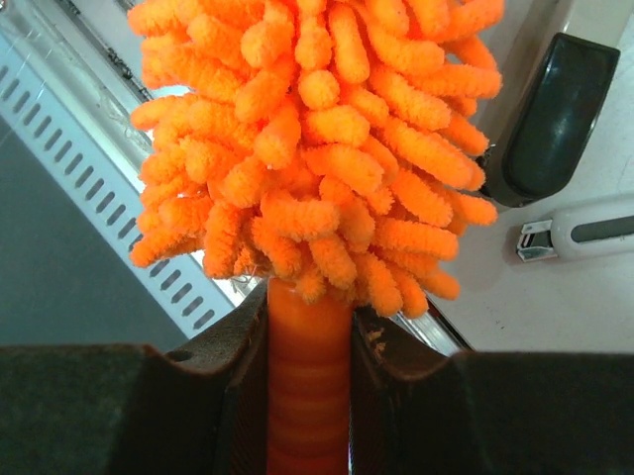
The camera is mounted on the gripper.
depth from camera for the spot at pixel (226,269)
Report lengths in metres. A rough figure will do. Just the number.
0.09
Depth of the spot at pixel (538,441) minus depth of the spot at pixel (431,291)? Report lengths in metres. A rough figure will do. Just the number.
-0.08
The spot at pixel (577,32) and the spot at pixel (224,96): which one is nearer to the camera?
spot at pixel (224,96)
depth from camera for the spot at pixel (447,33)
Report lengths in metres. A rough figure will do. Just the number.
0.09
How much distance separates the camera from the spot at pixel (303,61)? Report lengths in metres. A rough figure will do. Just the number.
0.08
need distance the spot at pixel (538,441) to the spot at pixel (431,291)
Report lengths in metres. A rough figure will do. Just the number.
0.08
